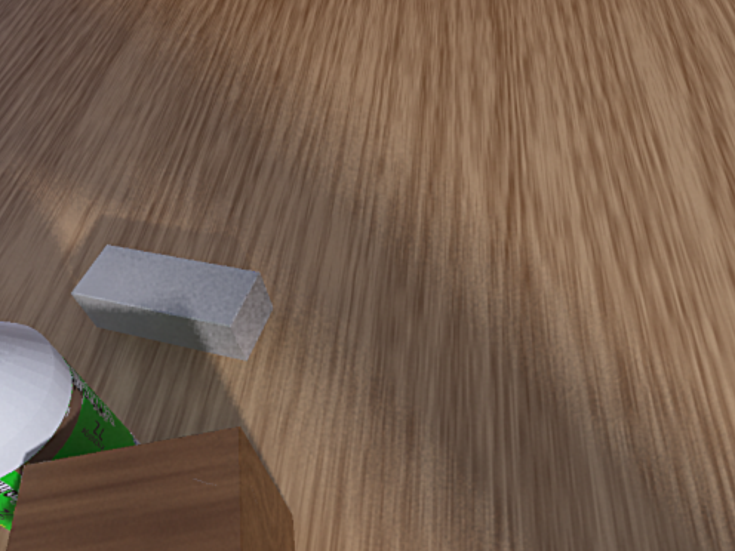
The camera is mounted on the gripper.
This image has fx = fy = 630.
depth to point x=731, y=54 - 17 in
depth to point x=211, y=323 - 11 in
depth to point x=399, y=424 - 11 in
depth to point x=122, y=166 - 16 in
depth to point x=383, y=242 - 14 in
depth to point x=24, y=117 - 18 in
